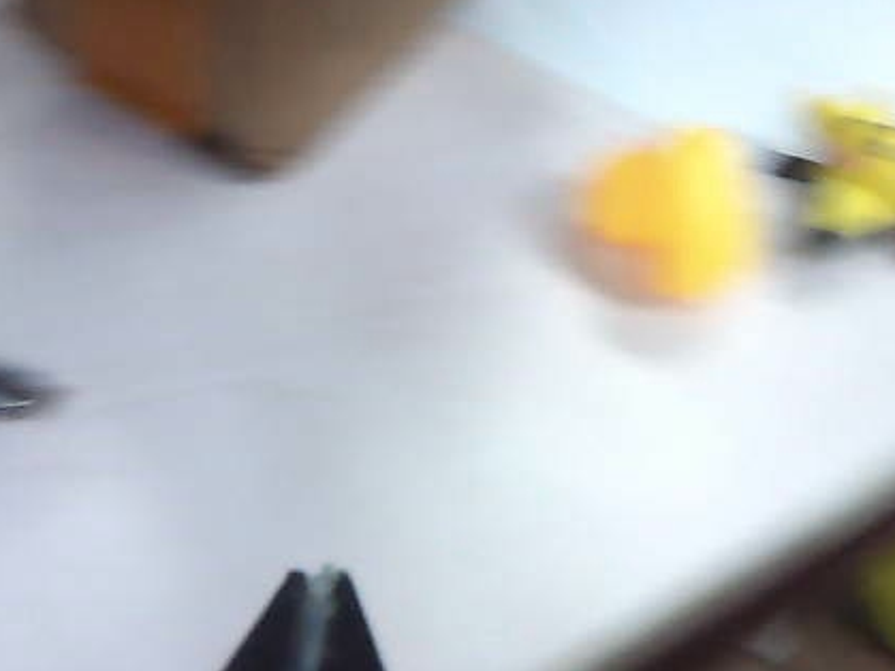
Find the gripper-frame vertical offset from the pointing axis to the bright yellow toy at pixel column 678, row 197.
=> 3.7cm down.
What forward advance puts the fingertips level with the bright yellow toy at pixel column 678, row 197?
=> About 15.6cm.
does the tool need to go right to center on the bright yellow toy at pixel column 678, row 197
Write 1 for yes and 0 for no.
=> 1
